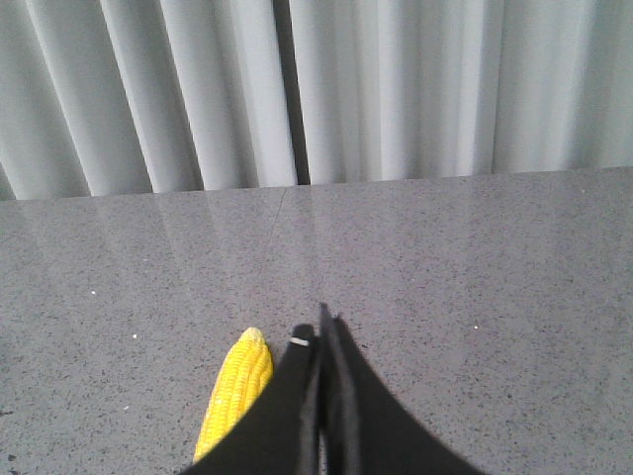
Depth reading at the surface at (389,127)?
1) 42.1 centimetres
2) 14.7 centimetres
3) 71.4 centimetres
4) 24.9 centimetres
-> 3)
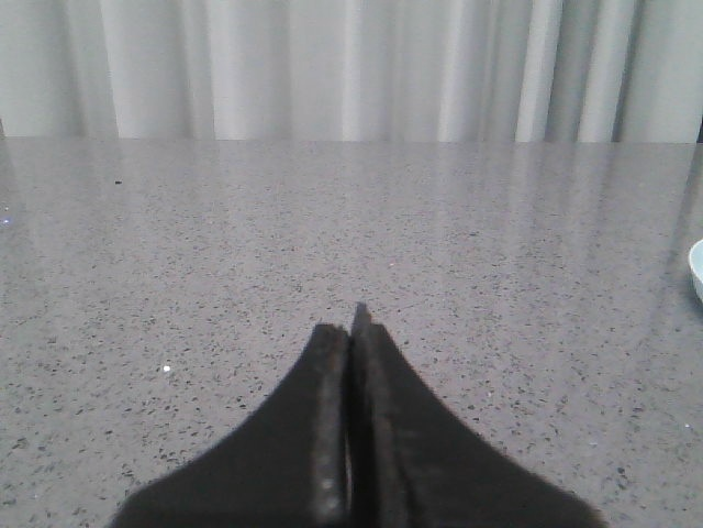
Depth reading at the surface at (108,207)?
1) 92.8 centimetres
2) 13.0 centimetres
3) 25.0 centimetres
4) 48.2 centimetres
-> 4)
